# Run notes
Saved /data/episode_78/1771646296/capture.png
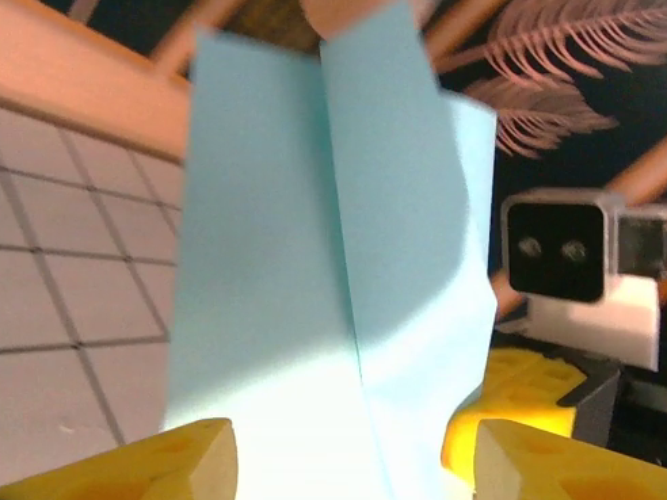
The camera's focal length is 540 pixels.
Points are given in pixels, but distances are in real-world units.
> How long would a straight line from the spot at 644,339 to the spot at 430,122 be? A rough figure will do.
6 inches
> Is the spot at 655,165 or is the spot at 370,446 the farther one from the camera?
the spot at 655,165
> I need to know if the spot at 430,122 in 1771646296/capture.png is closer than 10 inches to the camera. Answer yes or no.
yes
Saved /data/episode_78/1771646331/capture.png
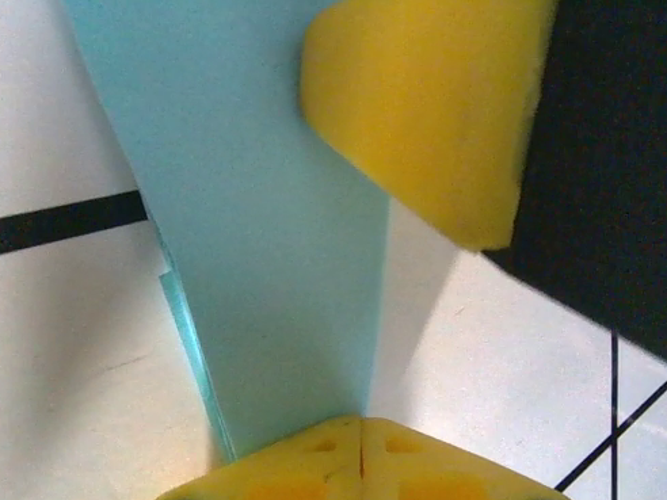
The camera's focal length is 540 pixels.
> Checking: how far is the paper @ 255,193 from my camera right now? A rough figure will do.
3 inches
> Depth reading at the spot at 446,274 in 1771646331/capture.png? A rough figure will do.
4 inches
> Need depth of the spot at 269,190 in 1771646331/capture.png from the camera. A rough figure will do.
3 inches
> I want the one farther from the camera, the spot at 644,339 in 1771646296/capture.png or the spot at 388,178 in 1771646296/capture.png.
the spot at 644,339 in 1771646296/capture.png
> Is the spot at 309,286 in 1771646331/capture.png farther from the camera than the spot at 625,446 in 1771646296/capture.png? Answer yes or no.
no
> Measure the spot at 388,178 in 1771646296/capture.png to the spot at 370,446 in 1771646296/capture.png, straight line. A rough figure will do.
3 inches
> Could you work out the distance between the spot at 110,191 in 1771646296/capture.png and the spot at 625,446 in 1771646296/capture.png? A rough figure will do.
23 inches
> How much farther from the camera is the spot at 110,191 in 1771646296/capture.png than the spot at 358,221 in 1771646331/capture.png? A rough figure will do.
21 inches
